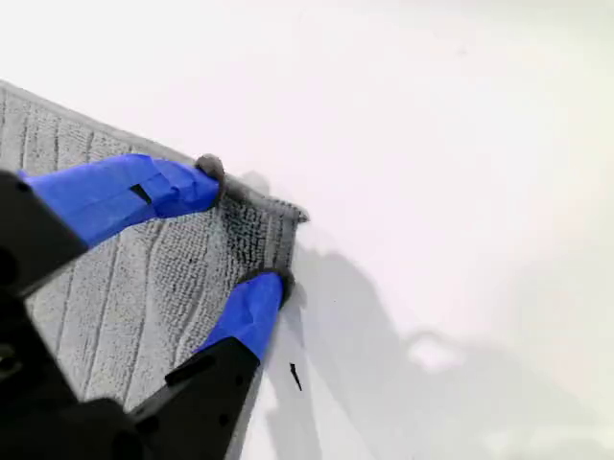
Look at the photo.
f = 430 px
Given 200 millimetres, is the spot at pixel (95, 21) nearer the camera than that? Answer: yep
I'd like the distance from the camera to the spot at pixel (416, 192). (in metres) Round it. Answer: 0.09 metres
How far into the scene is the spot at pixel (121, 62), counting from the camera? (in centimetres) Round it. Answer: 13 centimetres
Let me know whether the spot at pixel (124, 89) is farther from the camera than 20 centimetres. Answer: nope
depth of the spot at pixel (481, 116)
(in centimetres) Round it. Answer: 9 centimetres
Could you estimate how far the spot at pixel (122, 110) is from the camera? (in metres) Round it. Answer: 0.13 metres
